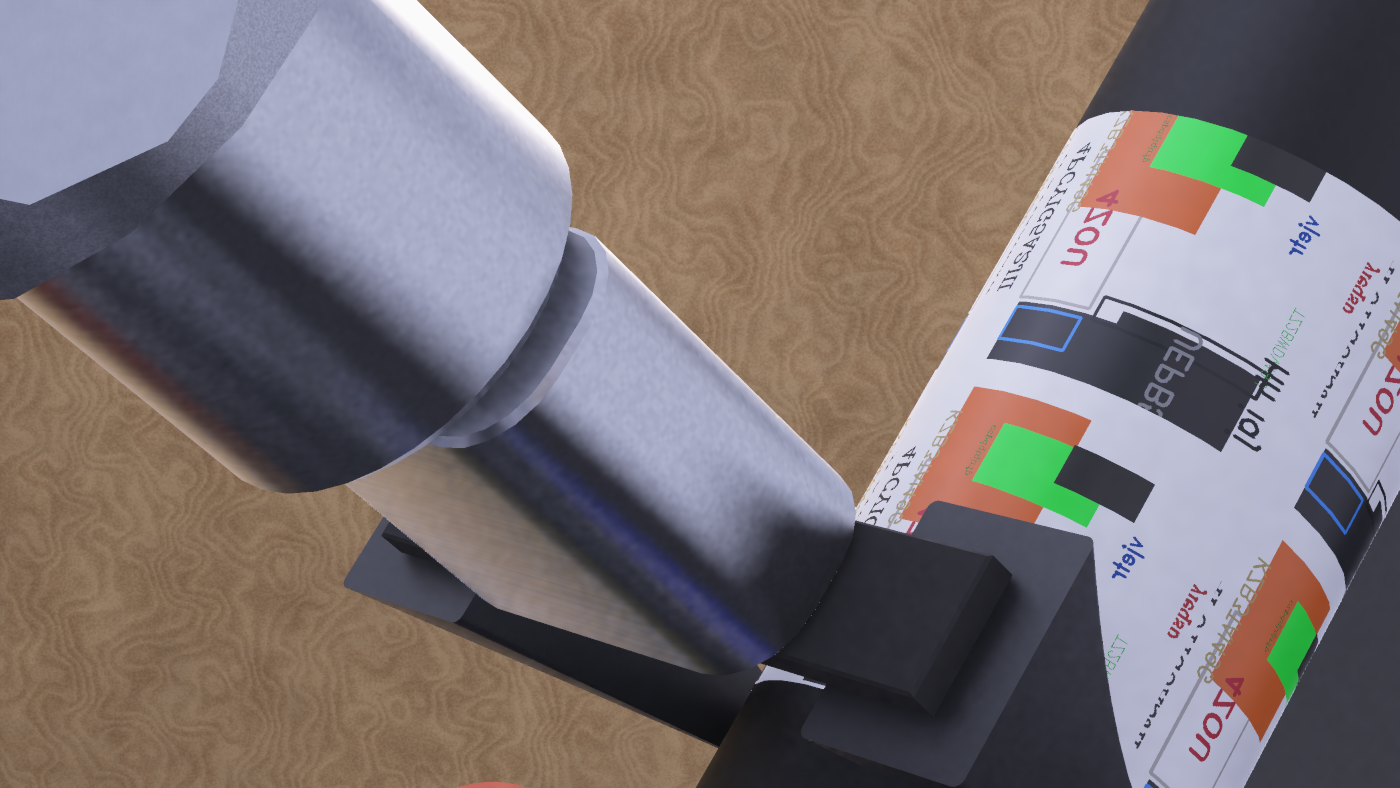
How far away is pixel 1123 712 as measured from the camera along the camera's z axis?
0.504 meters

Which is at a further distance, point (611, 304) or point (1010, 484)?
point (1010, 484)

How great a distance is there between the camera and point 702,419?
436 millimetres

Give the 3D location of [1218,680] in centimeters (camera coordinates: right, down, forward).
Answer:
(7.9, 4.4, 51.2)

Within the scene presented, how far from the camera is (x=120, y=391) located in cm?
119.7

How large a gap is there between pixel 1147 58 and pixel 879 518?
0.091 metres

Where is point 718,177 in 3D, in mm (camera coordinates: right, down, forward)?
(6, -76, 1174)

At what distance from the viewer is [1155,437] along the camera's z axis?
51.3 cm

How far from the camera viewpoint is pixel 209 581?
48.37 inches

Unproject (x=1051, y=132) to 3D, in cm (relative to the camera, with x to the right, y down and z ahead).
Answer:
(12.3, -9.2, 117.3)

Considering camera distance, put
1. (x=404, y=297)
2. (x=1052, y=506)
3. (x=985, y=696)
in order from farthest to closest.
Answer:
(x=1052, y=506) > (x=985, y=696) > (x=404, y=297)

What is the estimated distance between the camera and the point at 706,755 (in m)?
1.266

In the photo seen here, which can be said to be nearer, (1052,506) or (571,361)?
(571,361)

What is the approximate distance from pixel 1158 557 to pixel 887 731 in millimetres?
81

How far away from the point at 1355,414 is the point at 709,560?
5.23 inches

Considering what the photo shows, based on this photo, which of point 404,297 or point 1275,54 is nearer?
point 404,297

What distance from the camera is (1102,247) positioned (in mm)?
531

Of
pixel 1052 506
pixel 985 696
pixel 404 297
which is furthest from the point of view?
pixel 1052 506

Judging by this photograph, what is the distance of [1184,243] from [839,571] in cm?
10.1

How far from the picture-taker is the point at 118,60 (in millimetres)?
360

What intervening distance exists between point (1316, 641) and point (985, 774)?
11.5 centimetres

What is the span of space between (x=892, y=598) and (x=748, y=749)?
75mm

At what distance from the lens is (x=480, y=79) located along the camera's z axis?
0.425 meters
